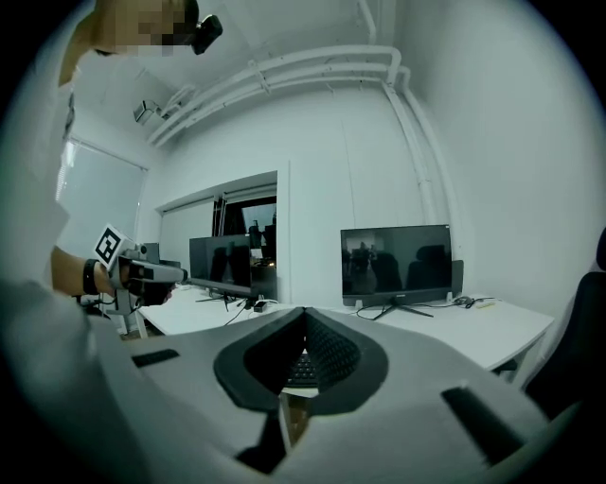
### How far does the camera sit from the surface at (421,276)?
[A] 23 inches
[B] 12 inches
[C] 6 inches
A

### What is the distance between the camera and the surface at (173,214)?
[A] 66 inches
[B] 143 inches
A

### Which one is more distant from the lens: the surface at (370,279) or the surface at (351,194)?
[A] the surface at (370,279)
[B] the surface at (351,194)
B

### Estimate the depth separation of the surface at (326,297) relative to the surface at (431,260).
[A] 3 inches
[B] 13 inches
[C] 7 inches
B

